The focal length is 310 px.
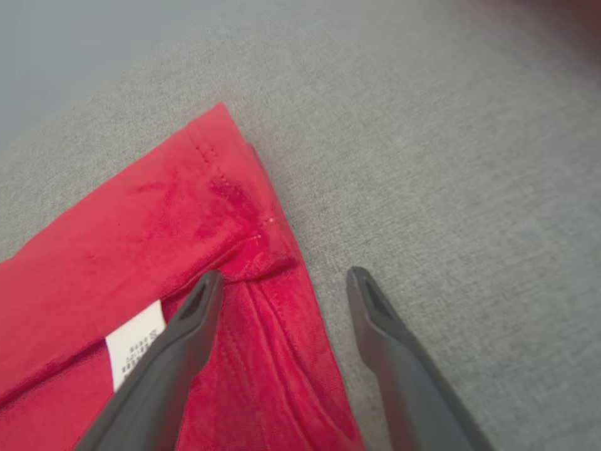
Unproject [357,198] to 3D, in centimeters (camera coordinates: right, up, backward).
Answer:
(2.1, 1.0, -11.8)

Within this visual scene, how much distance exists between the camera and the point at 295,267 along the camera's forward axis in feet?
0.368

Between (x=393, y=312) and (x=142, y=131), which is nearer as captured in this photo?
(x=393, y=312)

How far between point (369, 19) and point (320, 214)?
11.8 centimetres

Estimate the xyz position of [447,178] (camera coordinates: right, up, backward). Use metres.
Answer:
(0.051, 0.016, -0.111)

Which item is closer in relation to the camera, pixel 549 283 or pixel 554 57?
pixel 549 283

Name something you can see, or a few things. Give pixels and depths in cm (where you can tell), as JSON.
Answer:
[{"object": "red cloth", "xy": [68, 300], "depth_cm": 13.2}, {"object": "label", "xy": [130, 342]}]

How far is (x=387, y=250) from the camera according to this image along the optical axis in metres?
0.106

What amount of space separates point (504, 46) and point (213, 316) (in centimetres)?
15.3

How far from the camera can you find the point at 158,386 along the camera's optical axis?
0.205ft

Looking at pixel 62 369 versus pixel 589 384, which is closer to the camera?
pixel 589 384

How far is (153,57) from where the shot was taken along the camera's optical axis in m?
0.242

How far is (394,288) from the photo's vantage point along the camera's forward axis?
9.9 centimetres

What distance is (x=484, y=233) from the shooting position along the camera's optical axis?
0.099 meters

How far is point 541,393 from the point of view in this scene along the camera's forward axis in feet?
0.254

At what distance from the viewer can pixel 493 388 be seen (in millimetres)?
81

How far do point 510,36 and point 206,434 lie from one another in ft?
0.623
